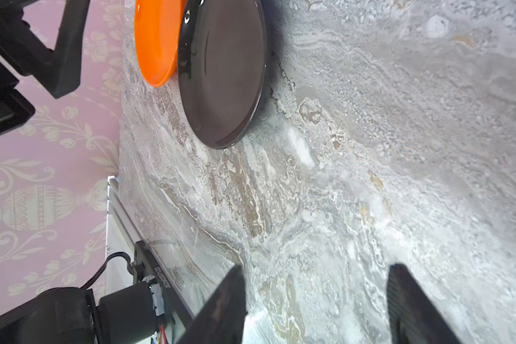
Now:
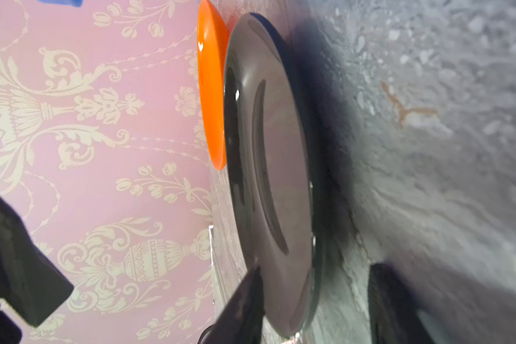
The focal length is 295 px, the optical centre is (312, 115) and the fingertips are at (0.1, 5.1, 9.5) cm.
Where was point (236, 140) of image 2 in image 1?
[190, 42]
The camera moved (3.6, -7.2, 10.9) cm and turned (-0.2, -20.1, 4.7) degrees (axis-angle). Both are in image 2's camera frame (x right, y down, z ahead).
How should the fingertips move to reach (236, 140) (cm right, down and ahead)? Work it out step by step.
In image 1: (190, 42)
Lens distortion: small, but non-square pixels can throw off triangulation
Estimated depth ≈ 20.8 cm
Right of the camera ≈ -5.4 cm
Down from the camera ≈ 1.6 cm
Offset = (right, down, depth) − fingertips = (-5.4, 1.6, 20.8) − (0.1, 5.1, 9.5) = (-5.5, -3.5, 11.3) cm
Would the fingertips close on that exact spot? no
